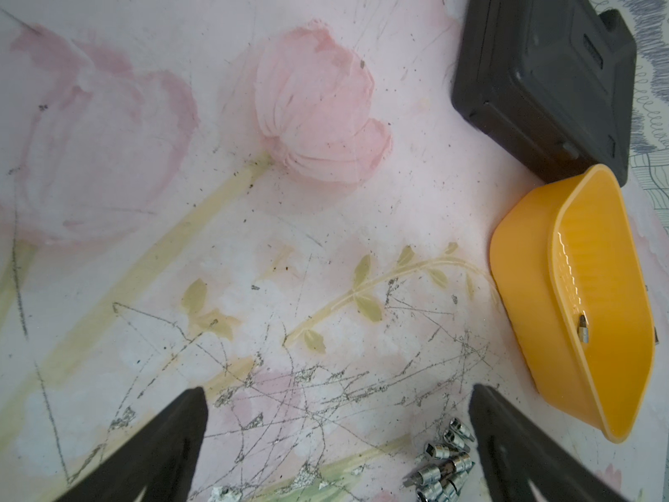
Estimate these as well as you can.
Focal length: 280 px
The camera's distance to the yellow storage box @ (524, 283) comes out to 25.2 centimeters.
As the crow flies, the yellow storage box @ (524, 283) to the black tool case @ (542, 86) is 15.5 centimeters.
Depth-wise, of the black tool case @ (542, 86) and the spot at (114, 460), the nearer is the spot at (114, 460).
The estimated depth of the spot at (29, 179) from the camera is 12.9 centimeters.
Between the spot at (321, 40) and the spot at (18, 481), the more distant from the lens is the spot at (321, 40).
